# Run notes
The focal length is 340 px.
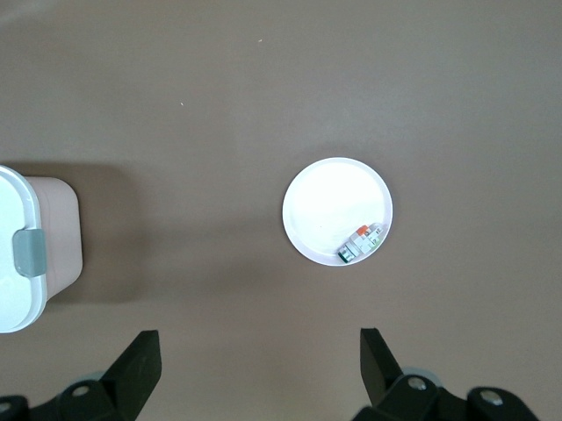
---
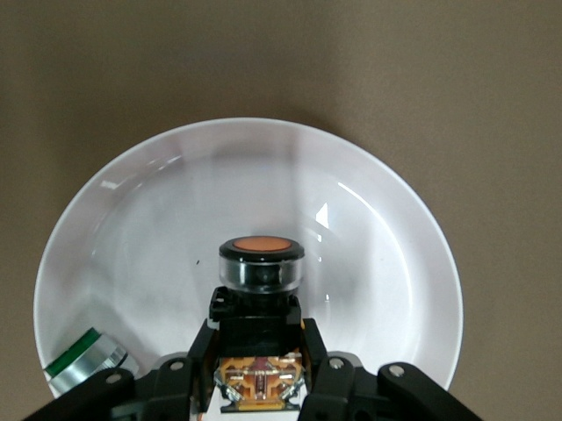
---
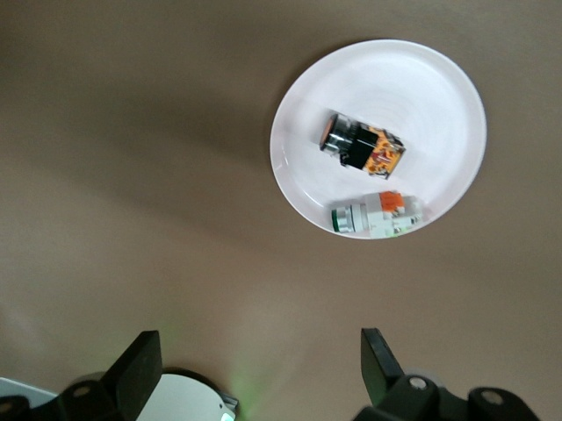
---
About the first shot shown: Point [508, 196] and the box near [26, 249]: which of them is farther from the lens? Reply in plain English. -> Point [508, 196] is the more distant one.
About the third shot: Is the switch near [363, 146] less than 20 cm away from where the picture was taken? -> nope
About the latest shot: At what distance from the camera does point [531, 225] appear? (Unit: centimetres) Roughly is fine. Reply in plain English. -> Around 33 cm.
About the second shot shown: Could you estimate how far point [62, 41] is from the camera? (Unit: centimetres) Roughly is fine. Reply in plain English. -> It's 14 cm away.
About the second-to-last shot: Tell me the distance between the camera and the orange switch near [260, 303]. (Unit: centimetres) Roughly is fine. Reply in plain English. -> Approximately 13 cm.
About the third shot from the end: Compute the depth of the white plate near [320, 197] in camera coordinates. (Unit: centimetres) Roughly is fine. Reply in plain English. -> Looks like 58 cm.
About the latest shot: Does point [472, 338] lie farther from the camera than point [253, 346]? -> nope
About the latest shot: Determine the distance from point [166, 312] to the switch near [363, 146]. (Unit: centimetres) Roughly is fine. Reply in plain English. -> Around 36 cm.
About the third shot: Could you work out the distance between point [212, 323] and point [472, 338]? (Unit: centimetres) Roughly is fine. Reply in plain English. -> About 34 cm.
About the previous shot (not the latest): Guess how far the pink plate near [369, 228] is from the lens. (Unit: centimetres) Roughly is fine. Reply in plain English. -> It's 15 cm away.
